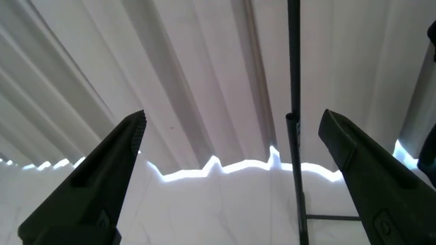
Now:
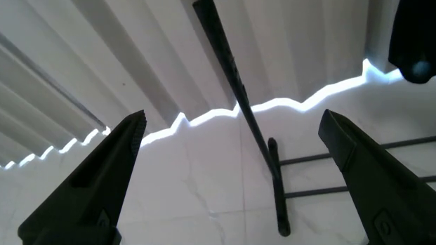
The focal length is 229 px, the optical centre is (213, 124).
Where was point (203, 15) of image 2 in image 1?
[291, 122]
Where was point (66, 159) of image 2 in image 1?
hidden
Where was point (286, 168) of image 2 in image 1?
[311, 221]
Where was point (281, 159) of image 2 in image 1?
[307, 213]
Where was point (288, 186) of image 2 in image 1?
[312, 238]
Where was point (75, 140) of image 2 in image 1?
hidden
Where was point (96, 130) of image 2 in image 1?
hidden
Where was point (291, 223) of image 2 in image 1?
out of view
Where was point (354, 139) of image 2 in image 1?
on the gripper
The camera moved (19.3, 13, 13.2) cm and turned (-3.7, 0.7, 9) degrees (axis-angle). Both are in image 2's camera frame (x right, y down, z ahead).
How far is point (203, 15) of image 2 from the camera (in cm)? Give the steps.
In image 1: (291, 122)
Lens distortion: small
Without the rotation = (291, 122) rotated by (3.7, -0.7, -9) degrees = (286, 95)
Parallax in x = 286 - 203 = 83 px
Pixels from centre = 286 - 213 = 73 px
Depth = (focal length × move right - pixels from centre × move ahead) / parallax = (229 × 19.3 - 73 × 13.2) / 83 = (4419.7 - 963.6) / 83 = 3456.1 / 83 = 41.6 cm
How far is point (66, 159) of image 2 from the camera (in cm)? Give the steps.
In image 1: hidden, so can't triangulate
Estimated depth ≈ 144.1 cm
